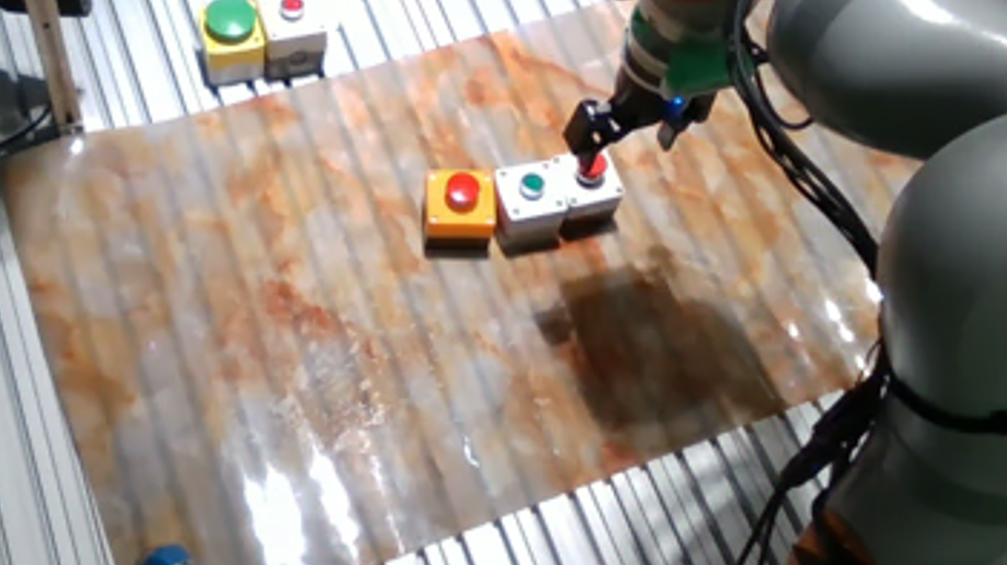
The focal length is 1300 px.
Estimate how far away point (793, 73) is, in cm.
89.4
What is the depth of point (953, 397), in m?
0.785
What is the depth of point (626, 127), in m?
1.257
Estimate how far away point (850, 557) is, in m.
0.928
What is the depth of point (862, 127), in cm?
85.8
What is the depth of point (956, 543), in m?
0.876
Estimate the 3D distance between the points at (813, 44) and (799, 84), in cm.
3.7
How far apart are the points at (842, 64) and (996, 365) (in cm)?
22.1
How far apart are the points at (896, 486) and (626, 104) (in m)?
0.483
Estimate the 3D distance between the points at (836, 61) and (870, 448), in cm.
27.3
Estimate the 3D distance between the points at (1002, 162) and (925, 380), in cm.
14.7
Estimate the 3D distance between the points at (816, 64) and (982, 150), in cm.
16.1
